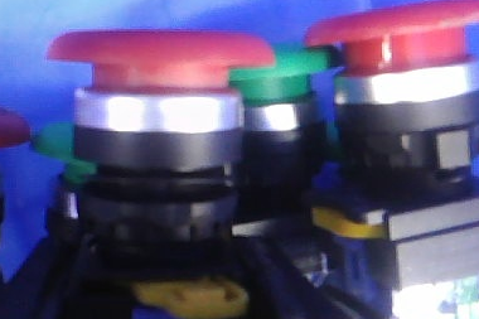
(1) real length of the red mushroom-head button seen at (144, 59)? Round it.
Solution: Roughly 4 cm.
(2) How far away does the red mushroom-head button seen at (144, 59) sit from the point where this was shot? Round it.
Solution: Roughly 9 cm.
